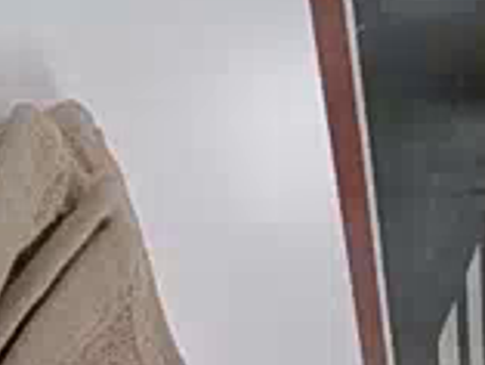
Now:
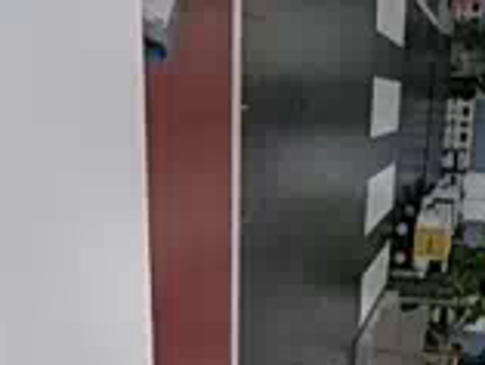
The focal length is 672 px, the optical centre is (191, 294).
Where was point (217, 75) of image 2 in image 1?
out of view
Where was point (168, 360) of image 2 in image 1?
hidden
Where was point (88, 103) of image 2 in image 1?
out of view
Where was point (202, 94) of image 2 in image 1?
out of view
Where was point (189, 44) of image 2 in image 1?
out of view
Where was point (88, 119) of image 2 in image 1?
out of view
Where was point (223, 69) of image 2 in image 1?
out of view
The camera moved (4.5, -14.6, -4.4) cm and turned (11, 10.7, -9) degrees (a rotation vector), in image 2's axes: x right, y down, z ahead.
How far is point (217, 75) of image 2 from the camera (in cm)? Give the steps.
Same point in image 1: out of view, so can't triangulate
Depth ≈ 292.1 cm
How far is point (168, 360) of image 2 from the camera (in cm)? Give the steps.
Same point in image 1: hidden, so can't triangulate
Depth ≈ 283.8 cm
